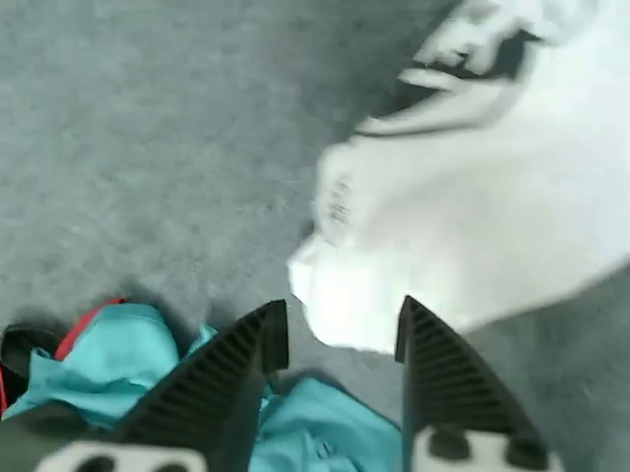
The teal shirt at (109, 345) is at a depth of 26.2 cm.
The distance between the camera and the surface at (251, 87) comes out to 26.5 cm.
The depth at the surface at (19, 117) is 29.5 cm.
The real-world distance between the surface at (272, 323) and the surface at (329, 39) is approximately 19.1 cm.
